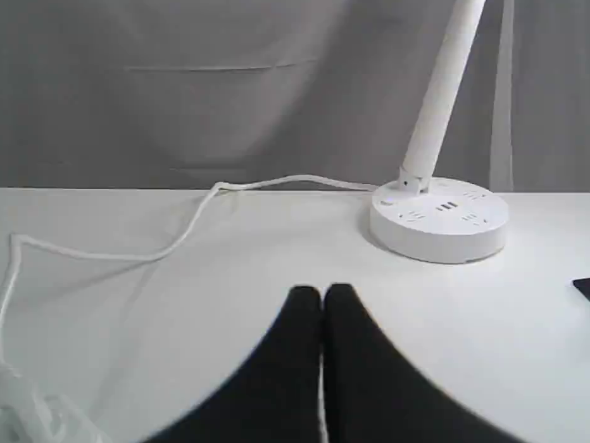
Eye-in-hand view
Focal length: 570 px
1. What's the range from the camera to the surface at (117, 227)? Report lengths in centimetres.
62.9
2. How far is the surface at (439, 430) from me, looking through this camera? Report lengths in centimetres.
6.6
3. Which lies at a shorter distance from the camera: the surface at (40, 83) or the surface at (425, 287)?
surface at (425, 287)
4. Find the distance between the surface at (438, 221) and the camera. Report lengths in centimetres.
56.9
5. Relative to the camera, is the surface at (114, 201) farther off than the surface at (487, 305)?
yes
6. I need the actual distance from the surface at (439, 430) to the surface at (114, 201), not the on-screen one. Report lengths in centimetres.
66.8
